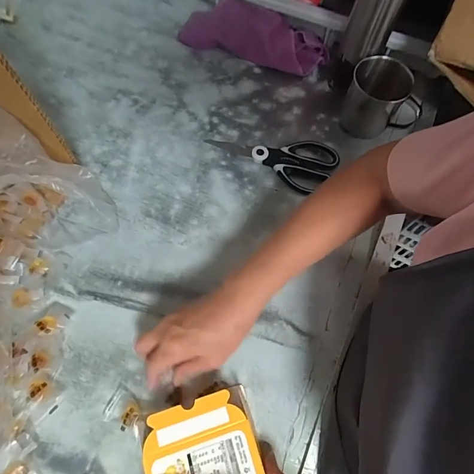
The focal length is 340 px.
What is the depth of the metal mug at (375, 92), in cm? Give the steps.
Edge pixels: (373, 55), (373, 138)
Actual span ≈ 12.1 cm
Apparent span = 138 − 55 = 83 px
Distance from the camera = focal length × actual span / apparent span = 340 × 12.1 / 83 = 49.6 cm
